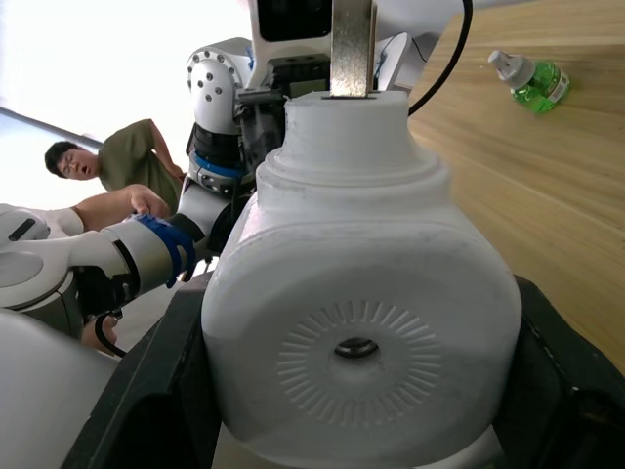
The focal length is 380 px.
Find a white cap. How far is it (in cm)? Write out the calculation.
Location: (515, 68)
Edges: (493, 52), (529, 80)
Apparent size = sqrt((529 - 493)**2 + (80 - 52)**2) = 46 px
Actual size ~ 4.4 cm
Distance = focal length * actual size / apparent size = 380 * 4.4 / 46 = 36.3 cm
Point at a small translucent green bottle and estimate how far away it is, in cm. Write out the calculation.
Location: (539, 85)
Edges: (496, 51), (558, 102)
Apparent size = sqrt((558 - 496)**2 + (102 - 51)**2) = 80 px
Actual size ~ 7.9 cm
Distance = focal length * actual size / apparent size = 380 * 7.9 / 80 = 37.5 cm
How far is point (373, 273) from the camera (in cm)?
6.0
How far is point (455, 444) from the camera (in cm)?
7.6
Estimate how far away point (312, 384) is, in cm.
7.2
